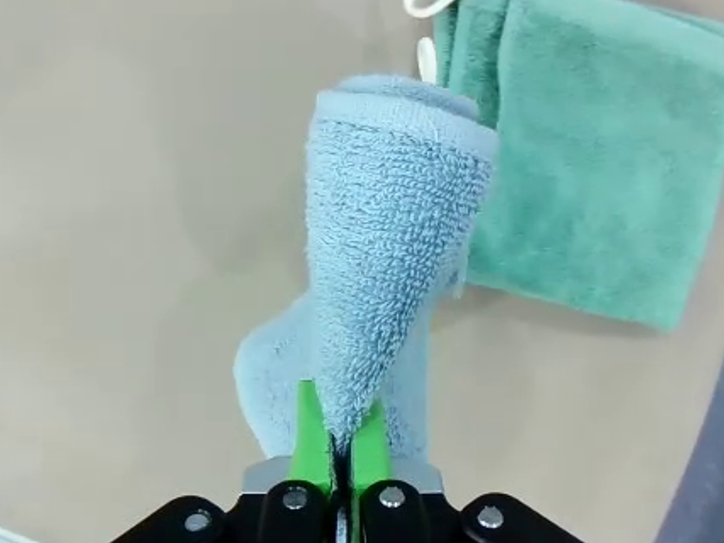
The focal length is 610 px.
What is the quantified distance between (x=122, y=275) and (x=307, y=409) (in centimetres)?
30.2

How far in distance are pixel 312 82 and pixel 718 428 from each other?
1.398 m

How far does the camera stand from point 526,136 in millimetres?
313

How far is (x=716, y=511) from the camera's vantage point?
4.425 ft

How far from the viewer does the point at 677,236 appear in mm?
319

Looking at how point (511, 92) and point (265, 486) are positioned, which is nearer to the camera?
point (265, 486)

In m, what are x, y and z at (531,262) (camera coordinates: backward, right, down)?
(-0.325, 0.092, -0.005)

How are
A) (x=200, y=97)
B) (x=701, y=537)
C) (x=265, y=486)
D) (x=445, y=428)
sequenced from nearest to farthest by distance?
(x=265, y=486), (x=200, y=97), (x=445, y=428), (x=701, y=537)

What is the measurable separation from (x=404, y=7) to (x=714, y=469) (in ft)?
4.815

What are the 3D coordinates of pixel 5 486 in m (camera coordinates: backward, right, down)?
(-0.460, -0.314, 0.193)

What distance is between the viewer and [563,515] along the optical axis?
0.397 meters

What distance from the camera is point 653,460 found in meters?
0.379

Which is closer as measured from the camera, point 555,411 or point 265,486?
point 265,486

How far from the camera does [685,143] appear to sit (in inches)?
11.96

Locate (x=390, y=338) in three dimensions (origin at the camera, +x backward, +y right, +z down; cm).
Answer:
(-12.7, 0.6, 1.4)

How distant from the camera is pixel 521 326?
36.9 centimetres

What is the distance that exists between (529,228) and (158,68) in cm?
24.3

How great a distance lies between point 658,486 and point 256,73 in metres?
0.385

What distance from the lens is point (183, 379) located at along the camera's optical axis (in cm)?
40.6

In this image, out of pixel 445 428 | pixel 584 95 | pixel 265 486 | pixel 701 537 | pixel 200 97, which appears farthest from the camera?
pixel 701 537

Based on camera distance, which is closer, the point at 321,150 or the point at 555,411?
the point at 321,150

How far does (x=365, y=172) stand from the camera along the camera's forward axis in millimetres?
122
